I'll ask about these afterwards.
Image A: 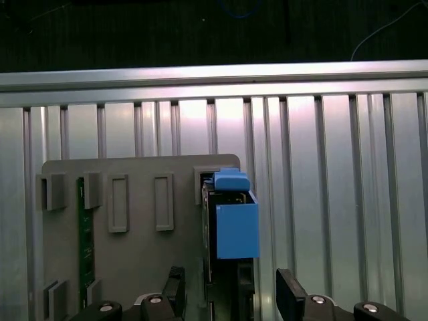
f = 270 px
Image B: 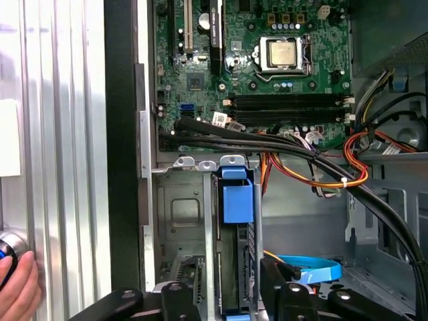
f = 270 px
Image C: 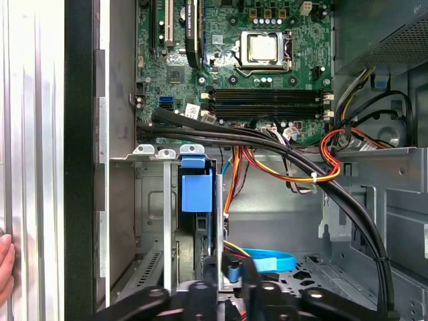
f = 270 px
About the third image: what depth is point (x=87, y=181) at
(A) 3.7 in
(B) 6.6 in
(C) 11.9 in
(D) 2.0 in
(B)
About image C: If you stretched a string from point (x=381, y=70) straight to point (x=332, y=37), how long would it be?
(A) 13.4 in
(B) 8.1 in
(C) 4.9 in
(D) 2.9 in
(D)
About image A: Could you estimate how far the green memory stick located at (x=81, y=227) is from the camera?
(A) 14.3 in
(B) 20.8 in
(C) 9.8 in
(C)
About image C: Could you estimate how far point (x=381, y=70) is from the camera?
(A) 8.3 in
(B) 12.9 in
(B)
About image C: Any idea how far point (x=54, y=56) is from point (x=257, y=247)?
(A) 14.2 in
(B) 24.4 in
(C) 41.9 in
(A)
